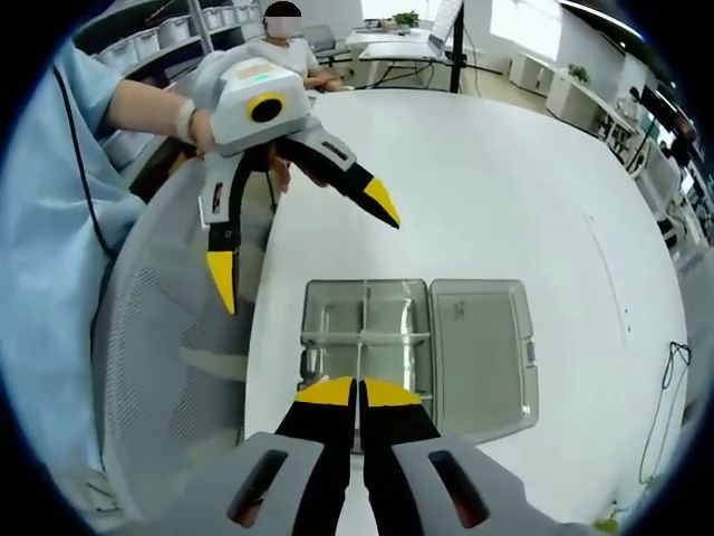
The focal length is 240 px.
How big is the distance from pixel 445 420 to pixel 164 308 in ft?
1.031

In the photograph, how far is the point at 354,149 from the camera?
387 mm

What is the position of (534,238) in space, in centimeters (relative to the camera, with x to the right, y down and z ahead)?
(26.1, -5.2, 27.5)

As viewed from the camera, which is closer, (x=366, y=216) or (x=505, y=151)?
(x=366, y=216)

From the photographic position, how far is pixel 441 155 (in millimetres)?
362

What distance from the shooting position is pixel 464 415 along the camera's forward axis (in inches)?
6.78

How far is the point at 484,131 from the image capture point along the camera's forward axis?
404 millimetres

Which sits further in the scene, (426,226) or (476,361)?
(426,226)

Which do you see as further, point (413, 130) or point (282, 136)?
point (413, 130)

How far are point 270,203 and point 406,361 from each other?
29.3 centimetres

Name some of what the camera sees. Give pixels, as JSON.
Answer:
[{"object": "white mesh chair", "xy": [180, 370]}, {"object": "box", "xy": [325, 336]}]

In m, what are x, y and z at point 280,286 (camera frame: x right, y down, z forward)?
(-0.094, 0.015, 0.276)

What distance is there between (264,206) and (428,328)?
0.931ft

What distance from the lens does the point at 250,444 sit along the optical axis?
4.9 centimetres

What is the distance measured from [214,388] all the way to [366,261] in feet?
0.831

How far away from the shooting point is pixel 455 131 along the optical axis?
402 millimetres

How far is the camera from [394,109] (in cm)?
45.6

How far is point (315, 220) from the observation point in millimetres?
317
